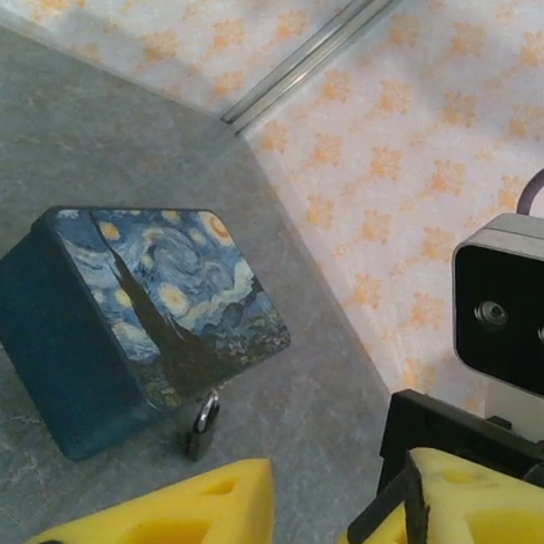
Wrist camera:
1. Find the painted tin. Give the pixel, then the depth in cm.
column 135, row 315, 29.2 centimeters
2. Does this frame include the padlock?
yes
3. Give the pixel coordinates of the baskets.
not visible
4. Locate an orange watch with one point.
no orange watch in this image
